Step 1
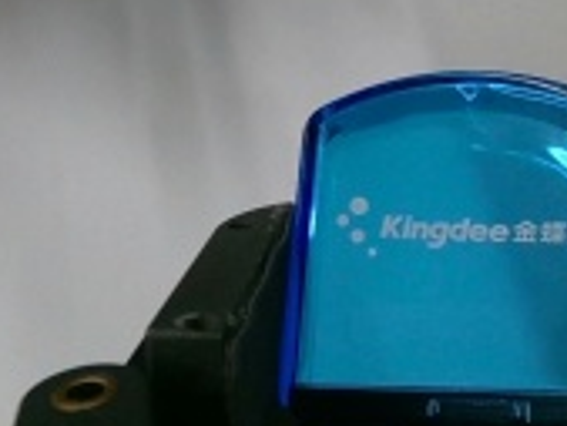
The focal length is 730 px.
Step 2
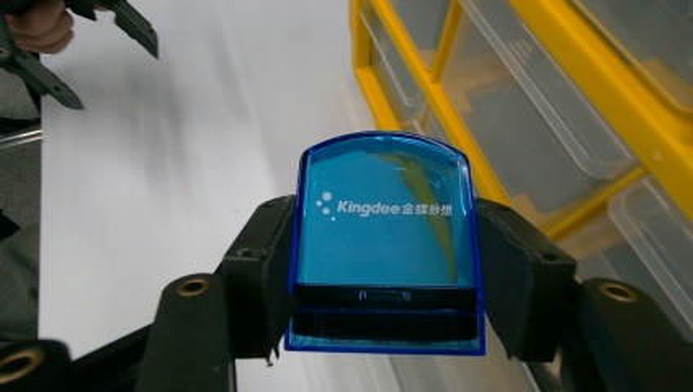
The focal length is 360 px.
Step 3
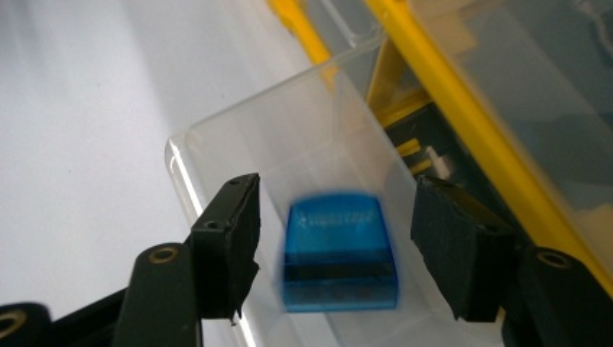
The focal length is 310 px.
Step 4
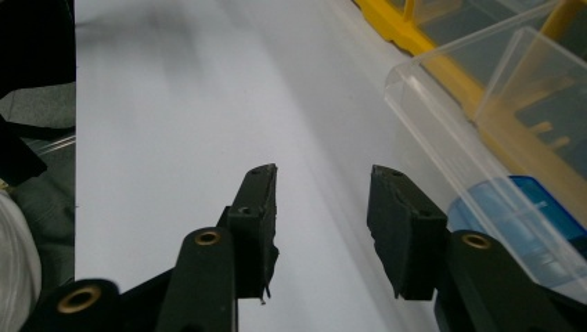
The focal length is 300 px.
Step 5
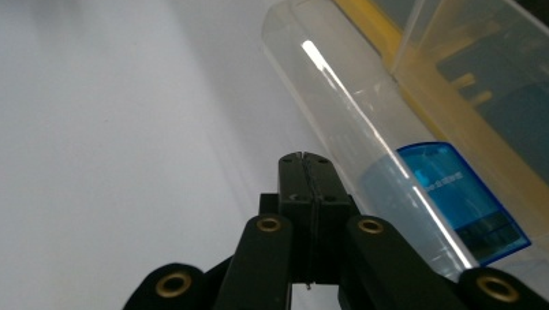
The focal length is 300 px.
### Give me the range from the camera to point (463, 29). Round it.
Close to 6 in.

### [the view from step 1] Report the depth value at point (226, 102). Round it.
The depth is 12 in.

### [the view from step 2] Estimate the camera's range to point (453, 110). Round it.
9 in, roughly.

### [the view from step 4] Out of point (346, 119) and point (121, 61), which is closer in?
Point (346, 119) sits closer.

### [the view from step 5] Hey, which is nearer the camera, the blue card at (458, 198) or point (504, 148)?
The nearer one is the blue card at (458, 198).

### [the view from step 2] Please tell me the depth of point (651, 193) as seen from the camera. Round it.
The depth is 4 in.

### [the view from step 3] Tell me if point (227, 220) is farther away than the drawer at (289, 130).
No

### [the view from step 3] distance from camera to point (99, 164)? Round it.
9 in or so.

